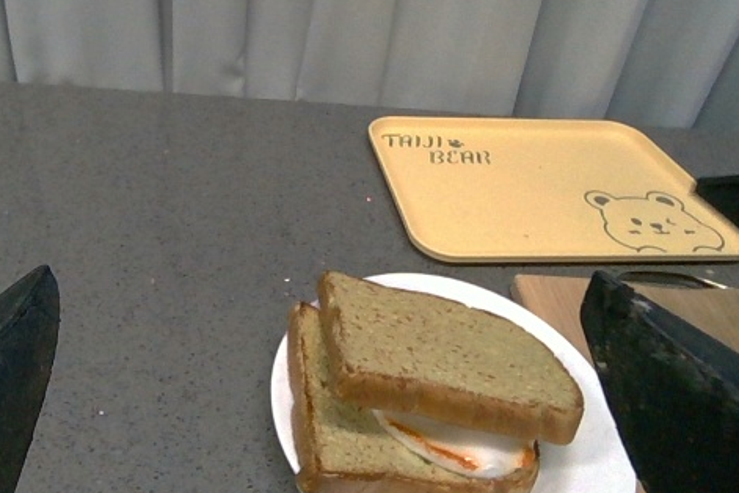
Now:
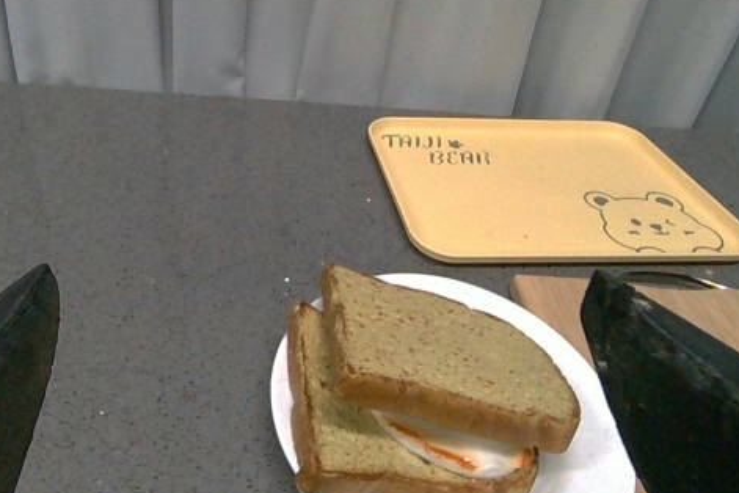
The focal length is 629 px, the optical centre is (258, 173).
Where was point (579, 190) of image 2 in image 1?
[580, 190]
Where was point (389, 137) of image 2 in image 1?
[390, 136]
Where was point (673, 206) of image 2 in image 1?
[674, 205]
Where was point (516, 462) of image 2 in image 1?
[517, 461]
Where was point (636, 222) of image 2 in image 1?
[636, 221]
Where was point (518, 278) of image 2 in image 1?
[519, 278]
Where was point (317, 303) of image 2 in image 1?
[316, 304]
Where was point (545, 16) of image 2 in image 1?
[545, 15]
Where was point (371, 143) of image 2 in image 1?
[371, 143]
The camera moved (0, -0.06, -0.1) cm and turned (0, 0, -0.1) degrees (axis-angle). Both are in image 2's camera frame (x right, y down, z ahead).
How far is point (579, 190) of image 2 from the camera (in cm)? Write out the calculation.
In image 1: (580, 190)
Lens distortion: small
Corrected for the turn = (580, 190) rotated by (0, 0, 0.1) degrees = (580, 191)
Shift in x = 580 - 579 = 1 px, too small to triangulate
Depth: about 61.6 cm
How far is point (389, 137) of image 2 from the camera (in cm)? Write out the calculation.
In image 1: (390, 136)
Lens distortion: small
Corrected for the turn = (390, 136) rotated by (0, 0, 0.1) degrees = (390, 136)
Shift in x = 390 - 389 = 1 px, too small to triangulate
Depth: about 68.2 cm
